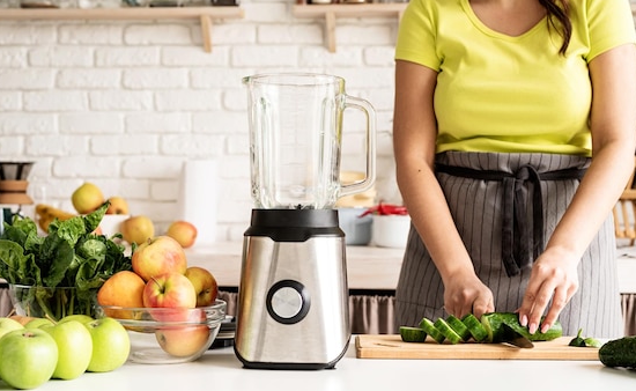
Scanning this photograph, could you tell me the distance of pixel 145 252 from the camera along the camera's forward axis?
1.18 metres

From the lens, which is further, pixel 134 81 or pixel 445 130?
pixel 134 81

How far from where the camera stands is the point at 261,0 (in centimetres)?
336

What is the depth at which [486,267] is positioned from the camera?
1697mm

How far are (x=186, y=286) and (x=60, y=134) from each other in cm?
243

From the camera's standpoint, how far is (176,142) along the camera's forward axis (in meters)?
3.40

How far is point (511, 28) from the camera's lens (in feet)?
5.50

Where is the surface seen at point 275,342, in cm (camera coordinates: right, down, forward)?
(-5, 18, 114)

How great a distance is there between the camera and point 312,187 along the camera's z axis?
4.06 ft

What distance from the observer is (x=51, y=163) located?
11.3 feet

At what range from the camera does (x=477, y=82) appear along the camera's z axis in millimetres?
1653

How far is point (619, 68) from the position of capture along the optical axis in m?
1.59

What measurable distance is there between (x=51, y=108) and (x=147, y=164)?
16.6 inches

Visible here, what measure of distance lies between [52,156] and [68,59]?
37 cm

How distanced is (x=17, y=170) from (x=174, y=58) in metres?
0.70

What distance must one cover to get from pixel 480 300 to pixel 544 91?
454mm

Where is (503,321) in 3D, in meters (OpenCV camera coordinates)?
(0.26, 0.17, 1.27)

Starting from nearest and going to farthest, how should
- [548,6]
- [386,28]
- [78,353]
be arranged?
[78,353], [548,6], [386,28]

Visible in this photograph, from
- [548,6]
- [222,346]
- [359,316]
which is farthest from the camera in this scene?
[359,316]

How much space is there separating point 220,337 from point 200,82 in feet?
7.08

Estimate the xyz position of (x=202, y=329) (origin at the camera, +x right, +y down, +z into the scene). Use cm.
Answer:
(-15, 17, 118)

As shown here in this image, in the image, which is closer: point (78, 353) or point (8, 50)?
point (78, 353)

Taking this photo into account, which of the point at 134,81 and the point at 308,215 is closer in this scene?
the point at 308,215
